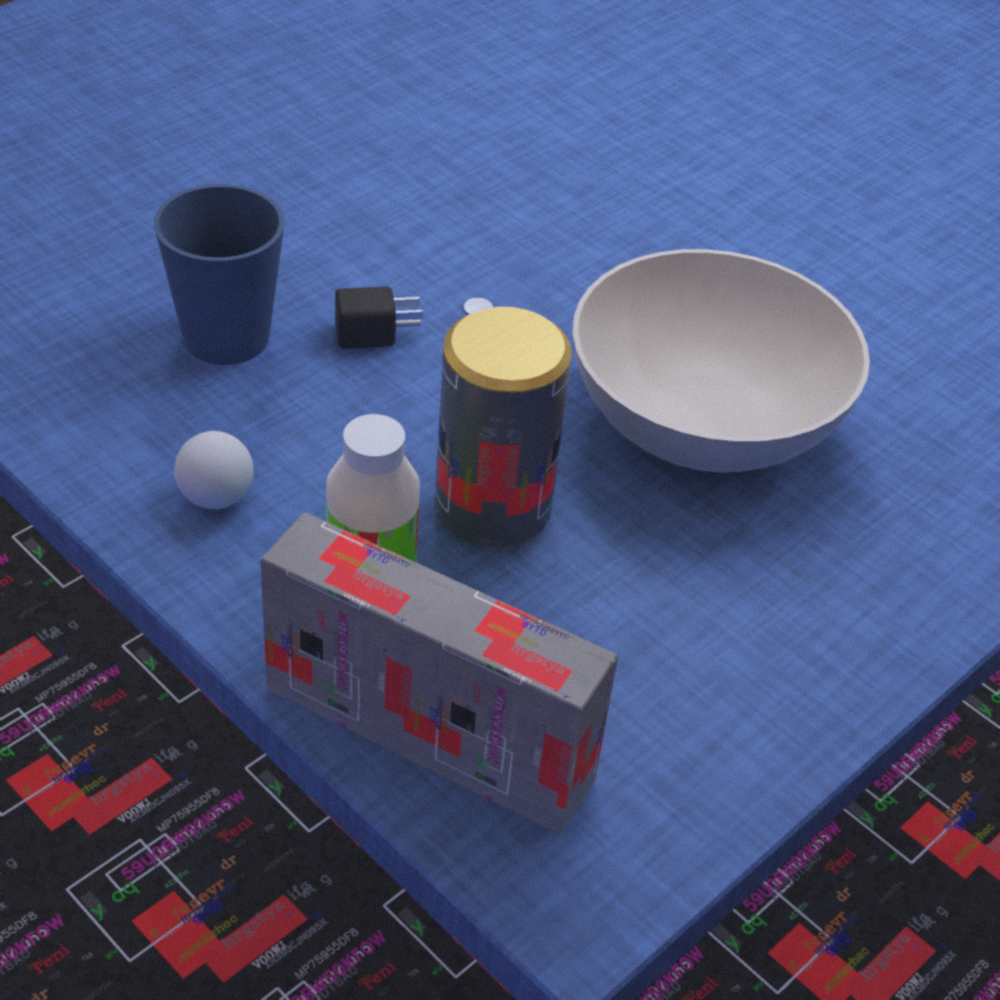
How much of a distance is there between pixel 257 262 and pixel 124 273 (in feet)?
0.494

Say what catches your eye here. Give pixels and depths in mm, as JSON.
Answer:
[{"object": "can", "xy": [500, 425], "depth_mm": 858}, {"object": "cup", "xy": [221, 287], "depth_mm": 967}]

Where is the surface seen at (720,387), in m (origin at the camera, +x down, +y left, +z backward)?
(-0.069, -0.135, -1.030)

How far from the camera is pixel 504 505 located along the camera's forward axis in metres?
0.899

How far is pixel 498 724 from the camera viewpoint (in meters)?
0.767

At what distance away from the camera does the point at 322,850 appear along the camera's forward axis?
1.734 meters

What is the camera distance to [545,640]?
0.755 metres

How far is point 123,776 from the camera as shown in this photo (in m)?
1.781

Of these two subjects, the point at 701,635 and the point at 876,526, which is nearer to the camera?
the point at 701,635

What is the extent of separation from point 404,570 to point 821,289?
1.205 feet

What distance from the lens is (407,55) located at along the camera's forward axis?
4.217 ft

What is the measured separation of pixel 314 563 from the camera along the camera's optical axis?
77.8 centimetres

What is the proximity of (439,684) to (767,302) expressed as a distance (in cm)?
38.7

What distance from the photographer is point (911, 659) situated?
0.891 meters

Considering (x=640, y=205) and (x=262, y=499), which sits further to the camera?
(x=640, y=205)

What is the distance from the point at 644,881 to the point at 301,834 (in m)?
1.014

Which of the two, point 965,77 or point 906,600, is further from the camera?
point 965,77

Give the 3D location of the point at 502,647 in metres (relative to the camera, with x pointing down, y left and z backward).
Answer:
(0.066, -0.001, -0.751)
